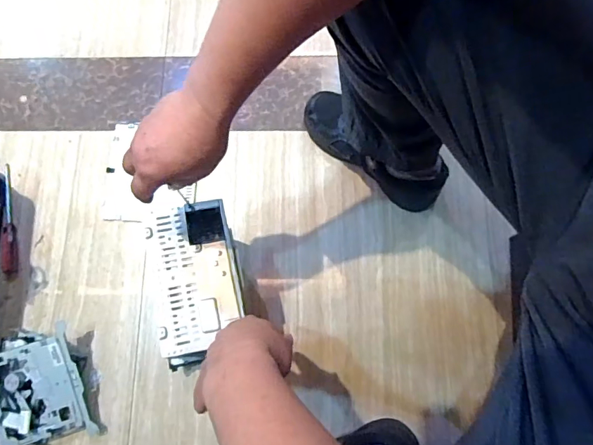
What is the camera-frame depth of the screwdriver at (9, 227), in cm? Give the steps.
Edges: (9, 165), (9, 277)
True size across the view ≈ 19.1 cm
Apparent size = 277 - 165 = 112 px
Focal length ≈ 440 px
Depth = focal length × true size / apparent size = 440 × 19.1 / 112 = 75.0 cm
